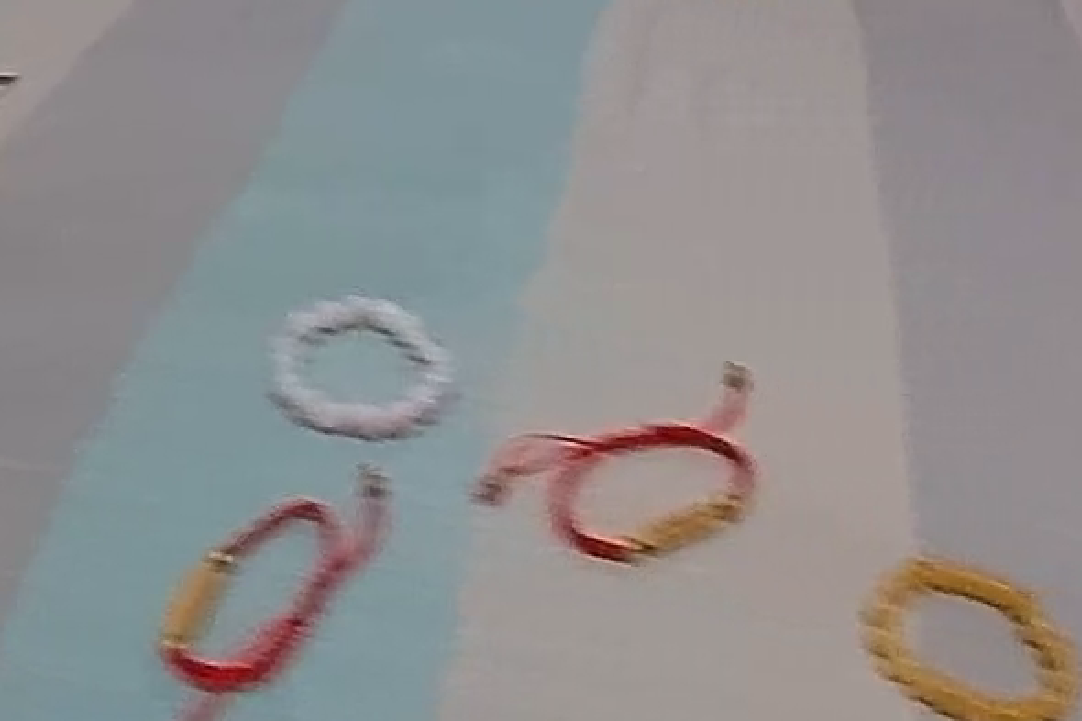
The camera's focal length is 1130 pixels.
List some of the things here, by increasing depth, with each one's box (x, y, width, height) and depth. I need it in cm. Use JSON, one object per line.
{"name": "red string bracelet", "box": [475, 365, 282, 198], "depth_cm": 39.0}
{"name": "white bead bracelet", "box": [271, 295, 182, 145], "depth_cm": 40.6}

